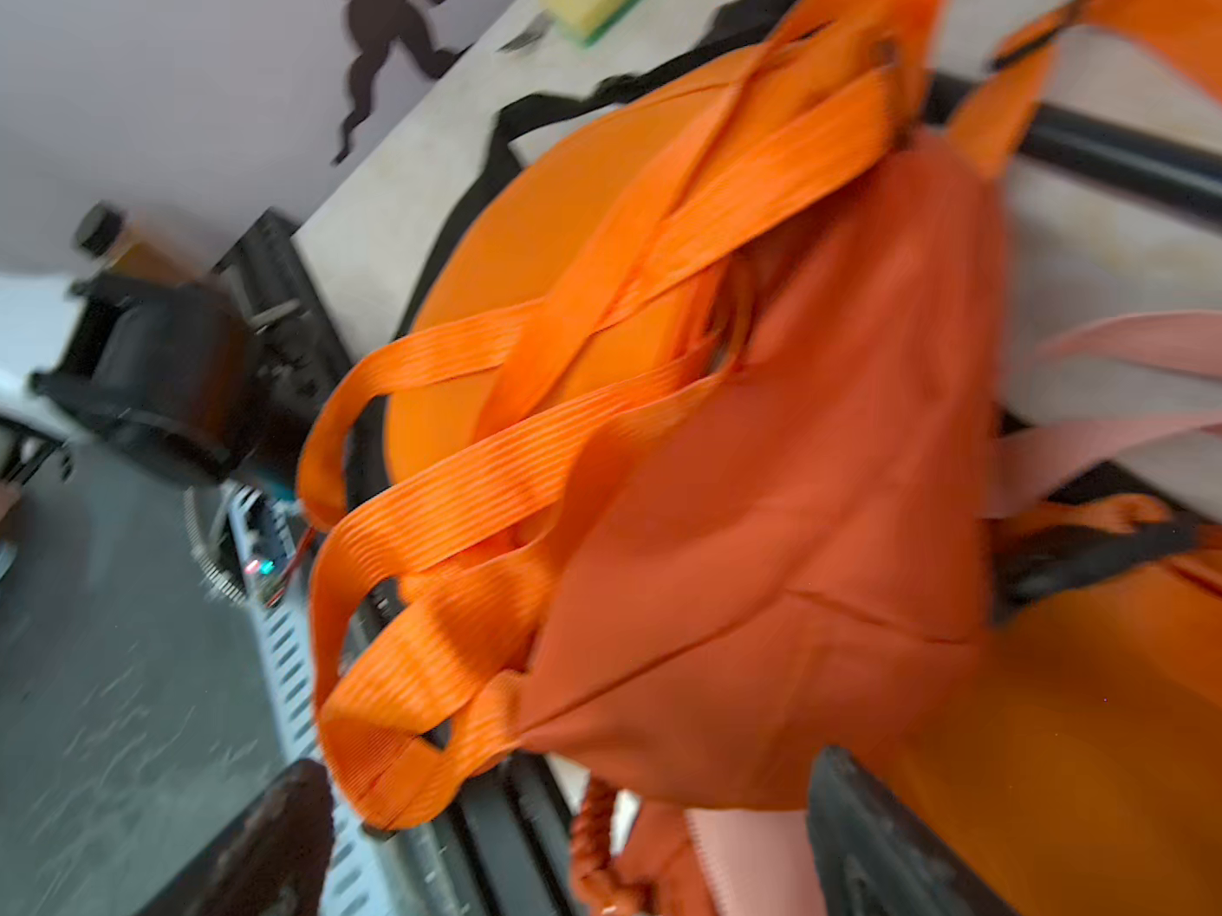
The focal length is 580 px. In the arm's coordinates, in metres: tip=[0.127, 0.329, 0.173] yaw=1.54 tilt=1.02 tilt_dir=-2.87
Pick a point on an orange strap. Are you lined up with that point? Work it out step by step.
Orange strap: pixel (1171, 2)
Where the gripper would land if it went straight down: (673, 791)
Error right in the image ≈ 0.217 m
Error up in the image ≈ 0.279 m
Image right, in the arm's axes = (cos(yaw), sin(yaw)) = (cos(1.54), sin(1.54)) = (0.031, 1.000)
Image up, in the arm's axes = (-sin(yaw), cos(yaw)) = (-1.000, 0.031)
Move = error right * image right + error up * image up = 0.217 * (0.031, 1.000) + 0.279 * (-1.000, 0.031) = (-0.272, 0.226) m
Goal = tip + move = (0.127, 0.329) + (-0.272, 0.226) = (-0.145, 0.555) m
Distance to move = sqrt((-0.272)^2 + 0.226^2) = 0.354 m
Lined up (within 0.02 m)? 0.354 >= 0.02, so no
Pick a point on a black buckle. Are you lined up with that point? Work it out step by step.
Black buckle: pixel (1020, 52)
Where the gripper would land if it went straight down: (673, 791)
Error right in the image ≈ 0.152 m
Error up in the image ≈ 0.255 m
Image right, in the arm's axes = (cos(yaw), sin(yaw)) = (cos(1.54), sin(1.54)) = (0.031, 1.000)
Image up, in the arm's axes = (-sin(yaw), cos(yaw)) = (-1.000, 0.031)
Move = error right * image right + error up * image up = 0.152 * (0.031, 1.000) + 0.255 * (-1.000, 0.031) = (-0.250, 0.160) m
Goal = tip + move = (0.127, 0.329) + (-0.250, 0.160) = (-0.123, 0.489) m
Distance to move = sqrt((-0.250)^2 + 0.160^2) = 0.297 m
Lined up (within 0.02 m)? 0.297 >= 0.02, so no
